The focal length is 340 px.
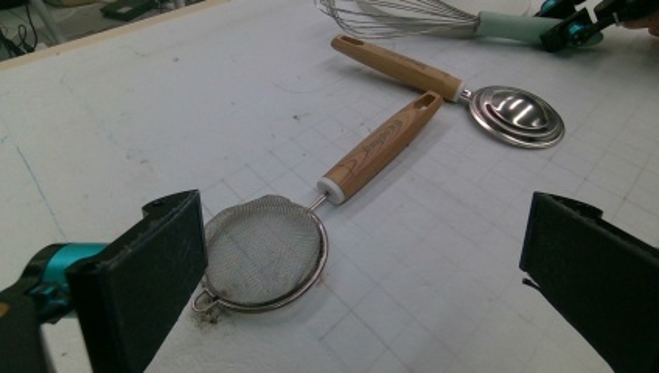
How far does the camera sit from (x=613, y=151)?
0.24 meters

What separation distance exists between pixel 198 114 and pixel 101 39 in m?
0.19

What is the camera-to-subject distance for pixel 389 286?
0.17 m

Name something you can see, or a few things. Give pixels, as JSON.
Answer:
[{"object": "small mesh strainer", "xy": [264, 250]}]

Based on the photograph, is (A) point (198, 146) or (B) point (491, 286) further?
(A) point (198, 146)

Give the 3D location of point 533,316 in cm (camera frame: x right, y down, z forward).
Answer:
(10.1, 6.4, 16.5)

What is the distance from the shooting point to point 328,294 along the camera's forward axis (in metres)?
0.17

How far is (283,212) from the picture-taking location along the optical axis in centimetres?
20.1

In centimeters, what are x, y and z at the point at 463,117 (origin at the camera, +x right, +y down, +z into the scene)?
(10.7, -5.5, 26.9)

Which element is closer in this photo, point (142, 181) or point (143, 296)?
point (143, 296)

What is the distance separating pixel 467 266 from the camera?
0.598 ft

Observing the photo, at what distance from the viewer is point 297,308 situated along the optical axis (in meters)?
0.17

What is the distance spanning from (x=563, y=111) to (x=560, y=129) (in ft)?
0.11

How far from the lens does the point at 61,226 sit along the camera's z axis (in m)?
0.20

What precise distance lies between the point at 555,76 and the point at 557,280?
302 millimetres

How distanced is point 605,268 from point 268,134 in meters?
0.22

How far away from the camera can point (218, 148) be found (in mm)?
245

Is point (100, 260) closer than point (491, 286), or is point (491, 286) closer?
point (100, 260)
